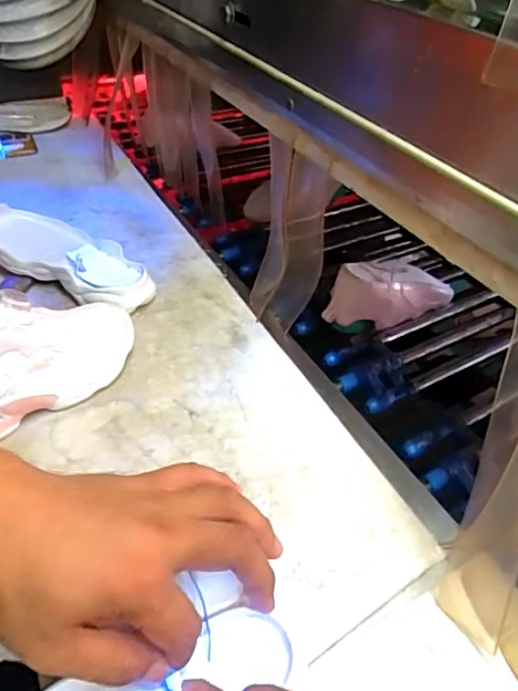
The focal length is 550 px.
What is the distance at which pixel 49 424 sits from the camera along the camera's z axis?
1.587 ft

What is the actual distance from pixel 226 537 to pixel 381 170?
273mm

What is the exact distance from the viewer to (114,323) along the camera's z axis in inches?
20.82

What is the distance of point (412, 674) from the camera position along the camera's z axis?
34.9 cm

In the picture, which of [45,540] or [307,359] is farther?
[307,359]

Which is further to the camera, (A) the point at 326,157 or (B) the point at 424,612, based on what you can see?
(A) the point at 326,157

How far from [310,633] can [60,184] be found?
0.70 metres

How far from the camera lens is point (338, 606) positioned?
38.1cm

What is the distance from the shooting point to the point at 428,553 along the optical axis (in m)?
0.41

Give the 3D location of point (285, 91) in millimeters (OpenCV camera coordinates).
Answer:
(24, -226, 475)

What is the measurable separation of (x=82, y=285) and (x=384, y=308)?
1.093 ft

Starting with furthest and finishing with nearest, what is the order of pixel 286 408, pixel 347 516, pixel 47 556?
pixel 286 408 > pixel 347 516 > pixel 47 556

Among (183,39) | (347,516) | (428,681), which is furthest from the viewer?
(183,39)

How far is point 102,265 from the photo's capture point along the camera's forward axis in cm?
62.8

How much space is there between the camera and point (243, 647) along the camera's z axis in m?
0.33

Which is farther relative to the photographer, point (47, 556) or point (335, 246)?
point (335, 246)

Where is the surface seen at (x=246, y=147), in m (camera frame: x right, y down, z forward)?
(-0.024, -0.388, 1.058)

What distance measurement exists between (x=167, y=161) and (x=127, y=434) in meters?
0.62

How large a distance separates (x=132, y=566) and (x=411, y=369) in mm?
420

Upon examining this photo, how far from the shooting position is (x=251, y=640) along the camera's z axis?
335 millimetres

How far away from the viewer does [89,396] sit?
0.50 m

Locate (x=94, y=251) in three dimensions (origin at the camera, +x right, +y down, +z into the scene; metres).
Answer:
(-0.185, -0.108, 0.637)

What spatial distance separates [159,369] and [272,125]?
0.842 feet
